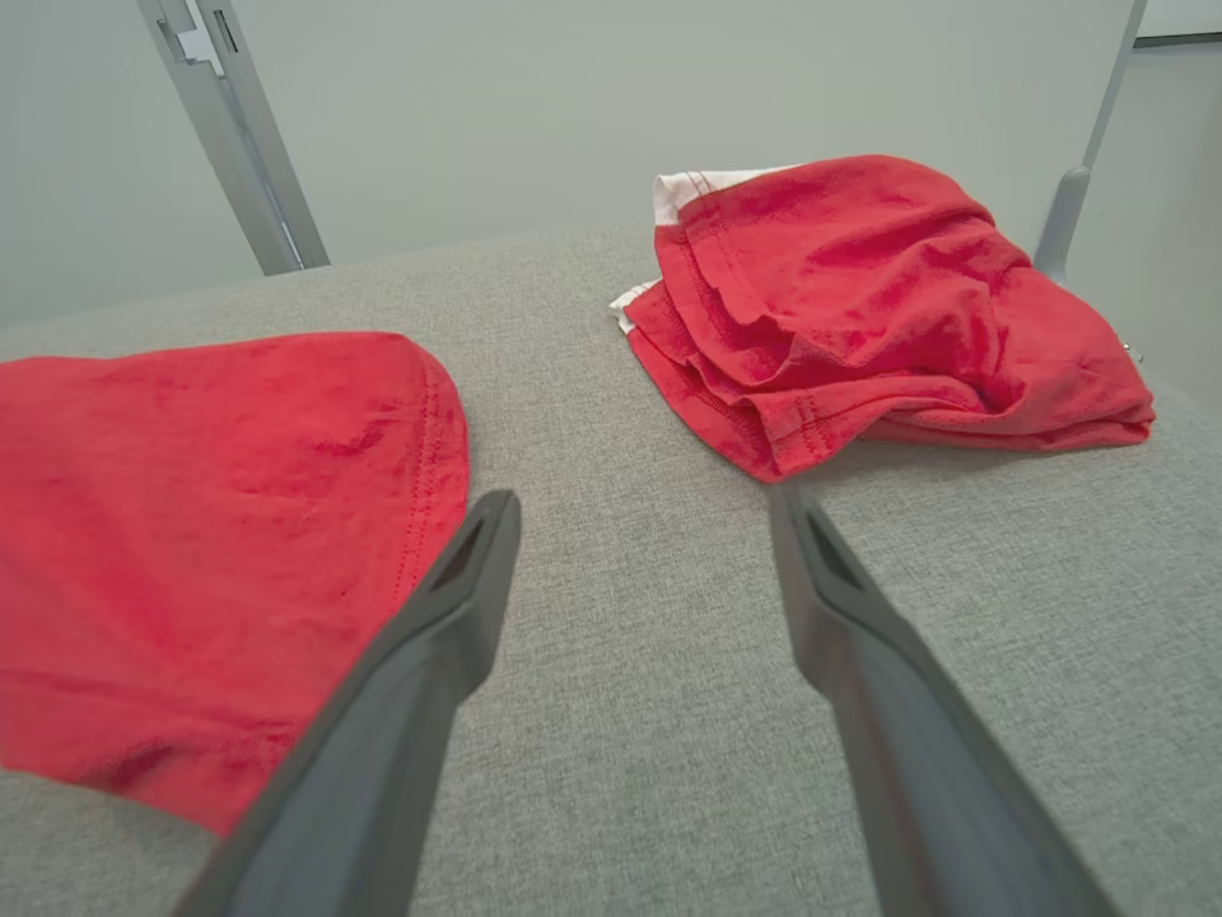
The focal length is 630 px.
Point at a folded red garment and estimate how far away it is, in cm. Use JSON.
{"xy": [876, 307], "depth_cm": 22.5}
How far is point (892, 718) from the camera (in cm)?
6.7
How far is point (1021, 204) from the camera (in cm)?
82.8
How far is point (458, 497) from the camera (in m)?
0.216
